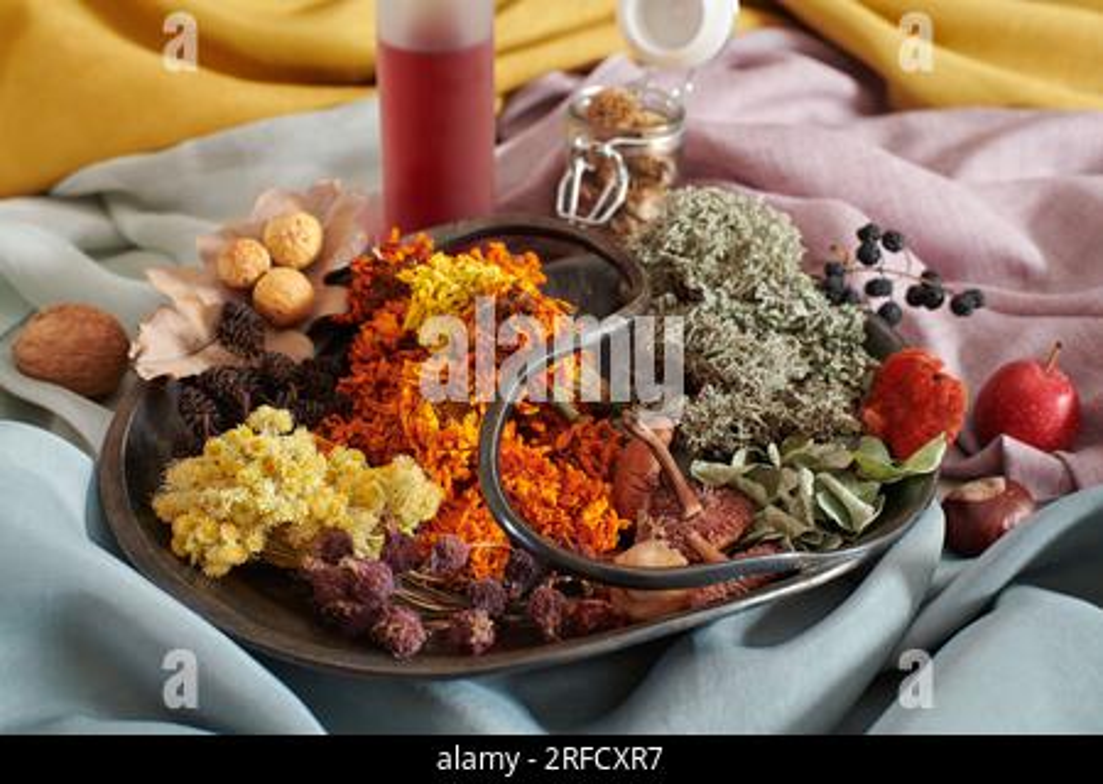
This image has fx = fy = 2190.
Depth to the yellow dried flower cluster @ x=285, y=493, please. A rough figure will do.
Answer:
74 cm or so.
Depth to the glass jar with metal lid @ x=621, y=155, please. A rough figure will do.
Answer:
93 cm or so.
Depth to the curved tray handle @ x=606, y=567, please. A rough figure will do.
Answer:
71 cm or so.
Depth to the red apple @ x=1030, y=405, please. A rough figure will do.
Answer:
84 cm or so.
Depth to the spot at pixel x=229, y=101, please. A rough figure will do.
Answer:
102 cm or so.
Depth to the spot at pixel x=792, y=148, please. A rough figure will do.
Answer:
97 cm or so.
